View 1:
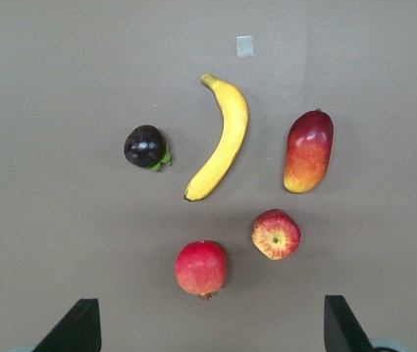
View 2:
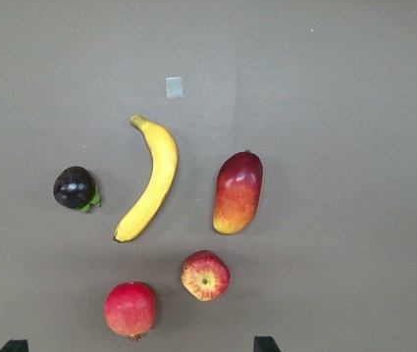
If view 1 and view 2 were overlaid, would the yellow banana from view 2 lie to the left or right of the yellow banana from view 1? Left.
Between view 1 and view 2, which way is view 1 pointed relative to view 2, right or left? Left.
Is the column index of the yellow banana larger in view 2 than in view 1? No.
